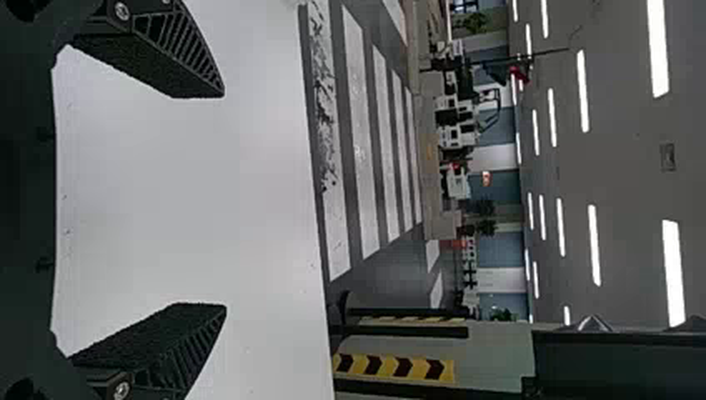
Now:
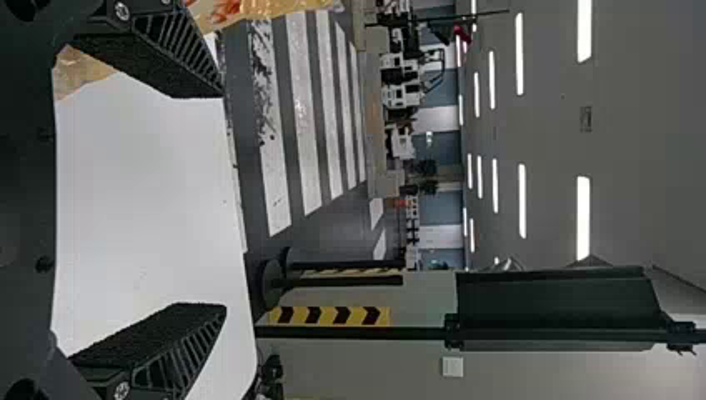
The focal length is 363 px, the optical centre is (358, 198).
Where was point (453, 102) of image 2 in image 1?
[510, 140]
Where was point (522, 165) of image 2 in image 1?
[592, 206]
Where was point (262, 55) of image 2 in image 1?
[326, 106]
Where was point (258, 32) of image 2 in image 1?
[323, 85]
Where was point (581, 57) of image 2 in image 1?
[657, 93]
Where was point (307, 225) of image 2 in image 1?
[365, 269]
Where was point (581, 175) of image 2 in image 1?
[668, 219]
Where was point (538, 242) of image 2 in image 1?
[618, 291]
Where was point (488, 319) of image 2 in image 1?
[574, 387]
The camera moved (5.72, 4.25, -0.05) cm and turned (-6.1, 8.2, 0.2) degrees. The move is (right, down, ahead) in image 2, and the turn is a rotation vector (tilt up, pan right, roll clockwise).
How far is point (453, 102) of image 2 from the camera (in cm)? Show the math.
Same point in image 1: (510, 140)
Lens distortion: small
Without the rotation = (510, 140) rotated by (6.1, -8.2, -0.2) degrees = (454, 103)
Parallax in x = 454 - 453 = 1 px, too small to triangulate
Depth ≈ 1118.2 cm
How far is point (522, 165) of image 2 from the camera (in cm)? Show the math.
Same point in image 1: (592, 206)
Lens distortion: small
Without the rotation = (592, 206) rotated by (6.1, -8.2, -0.2) degrees = (525, 167)
Parallax in x = 525 - 522 = 3 px, too small to triangulate
Depth ≈ 605.6 cm
